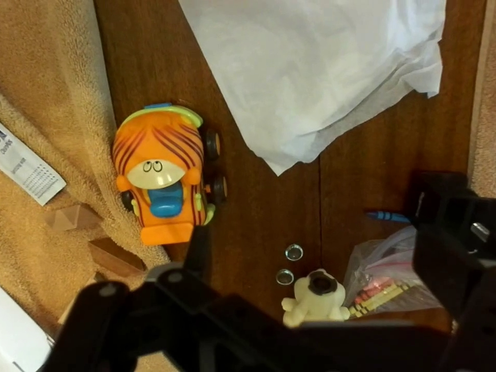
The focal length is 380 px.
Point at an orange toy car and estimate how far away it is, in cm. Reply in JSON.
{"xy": [161, 165], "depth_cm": 30.8}
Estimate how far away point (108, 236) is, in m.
0.39
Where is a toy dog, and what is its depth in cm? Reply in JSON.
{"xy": [316, 302], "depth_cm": 36.7}
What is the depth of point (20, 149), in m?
0.34
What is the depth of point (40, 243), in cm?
40.0
